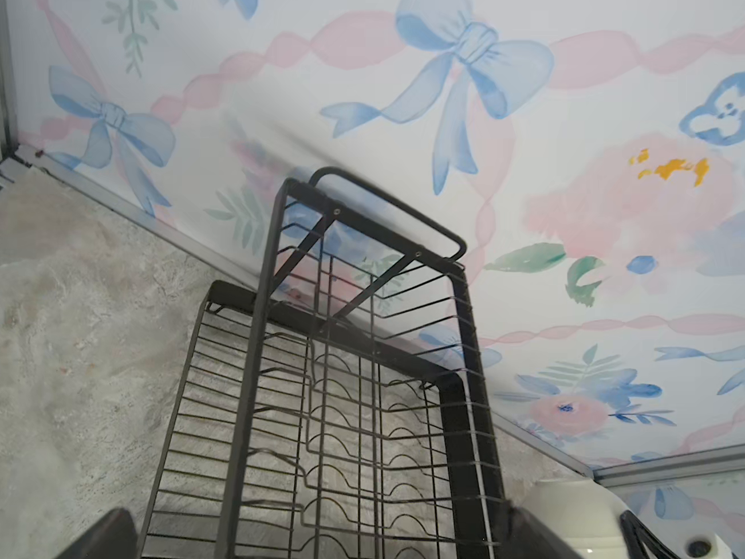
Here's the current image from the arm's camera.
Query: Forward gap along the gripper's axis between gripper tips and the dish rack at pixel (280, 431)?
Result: 303 millimetres from the fingertips.
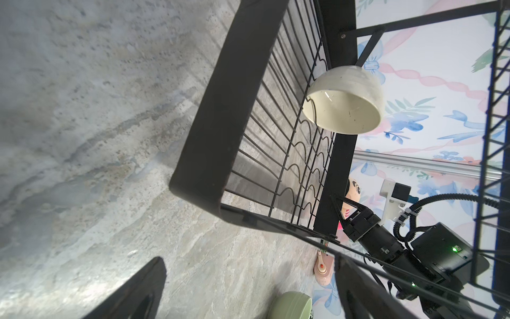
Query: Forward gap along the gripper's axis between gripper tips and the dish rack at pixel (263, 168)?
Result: 154 millimetres from the fingertips.
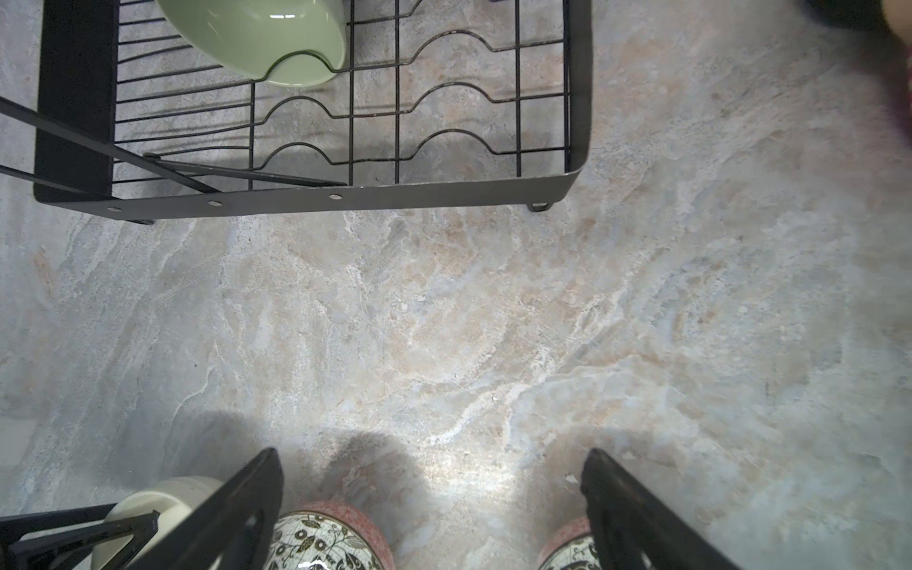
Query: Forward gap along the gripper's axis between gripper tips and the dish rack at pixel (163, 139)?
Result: 278 millimetres from the fingertips.
